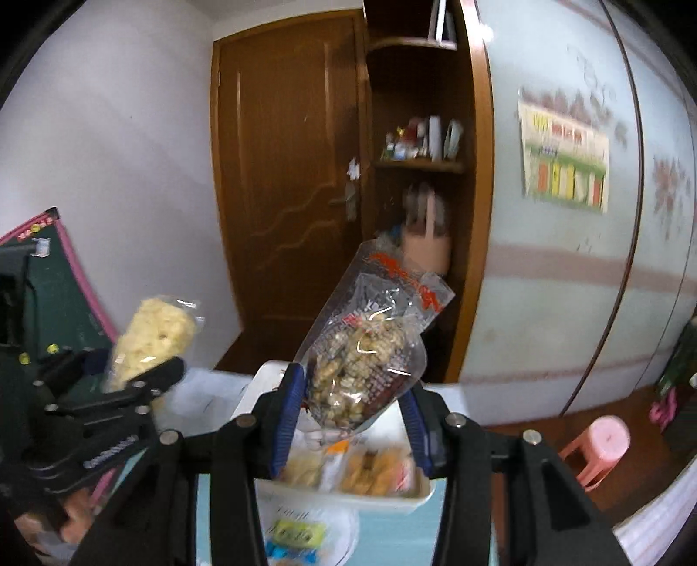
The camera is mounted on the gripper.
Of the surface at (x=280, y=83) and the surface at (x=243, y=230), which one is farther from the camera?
The surface at (x=243, y=230) is the more distant one.
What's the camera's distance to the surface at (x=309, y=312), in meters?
Somewhere near 1.64 m.
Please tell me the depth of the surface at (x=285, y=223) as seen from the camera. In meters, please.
It's about 1.39 m away.
